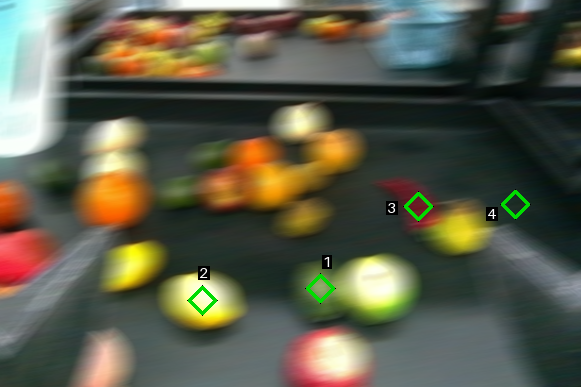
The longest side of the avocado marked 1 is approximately 8.4 cm.
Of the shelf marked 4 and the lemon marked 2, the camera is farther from the shelf.
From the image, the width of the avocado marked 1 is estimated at 5.6 cm.
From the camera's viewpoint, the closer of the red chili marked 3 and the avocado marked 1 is the avocado.
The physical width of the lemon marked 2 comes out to 8.6 cm.
